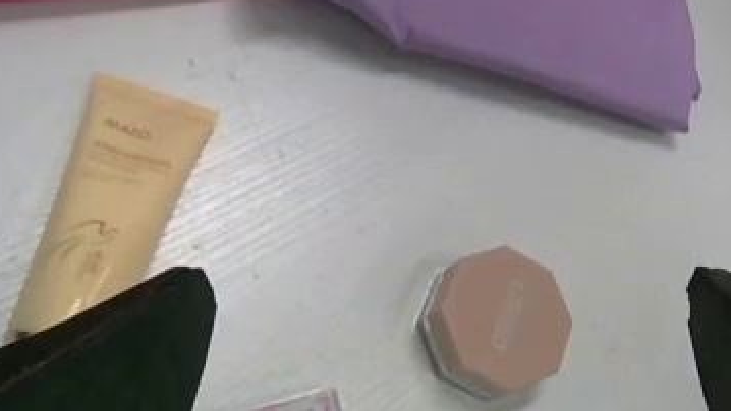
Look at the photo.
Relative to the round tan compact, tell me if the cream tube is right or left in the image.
left
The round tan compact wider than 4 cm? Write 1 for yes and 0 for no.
1
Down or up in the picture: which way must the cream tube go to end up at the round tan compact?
down
